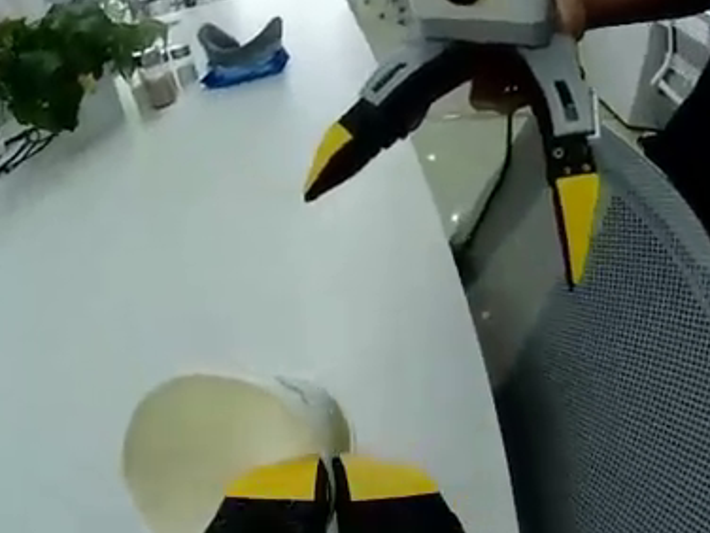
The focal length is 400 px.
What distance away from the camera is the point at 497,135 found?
2.045m

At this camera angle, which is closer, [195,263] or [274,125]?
[195,263]

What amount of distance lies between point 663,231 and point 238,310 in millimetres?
347

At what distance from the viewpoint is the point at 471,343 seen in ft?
1.030

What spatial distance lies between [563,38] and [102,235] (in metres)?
0.521

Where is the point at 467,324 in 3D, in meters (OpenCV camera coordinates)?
(0.095, 0.048, 0.326)

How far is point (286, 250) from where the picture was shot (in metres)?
0.395

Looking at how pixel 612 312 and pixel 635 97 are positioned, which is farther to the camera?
pixel 635 97

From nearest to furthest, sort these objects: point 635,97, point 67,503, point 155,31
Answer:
point 67,503 → point 155,31 → point 635,97

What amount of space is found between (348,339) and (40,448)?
12.24 inches

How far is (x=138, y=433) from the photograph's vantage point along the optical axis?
10.3 centimetres

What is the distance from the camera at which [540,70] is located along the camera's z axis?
175 millimetres

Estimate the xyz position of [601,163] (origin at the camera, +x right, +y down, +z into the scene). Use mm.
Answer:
(183, -75, 247)

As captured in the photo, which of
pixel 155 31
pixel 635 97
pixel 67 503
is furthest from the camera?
pixel 635 97

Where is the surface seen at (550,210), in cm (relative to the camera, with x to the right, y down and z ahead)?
(16.3, -4.6, 30.3)

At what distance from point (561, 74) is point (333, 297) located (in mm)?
257

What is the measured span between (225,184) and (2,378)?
1.212ft

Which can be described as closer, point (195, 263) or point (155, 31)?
point (195, 263)

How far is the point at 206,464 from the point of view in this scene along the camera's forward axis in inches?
4.07

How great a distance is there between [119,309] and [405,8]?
4413 mm

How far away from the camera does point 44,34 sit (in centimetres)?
44.9

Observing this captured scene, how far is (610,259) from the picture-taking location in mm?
253

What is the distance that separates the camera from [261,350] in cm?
32.2
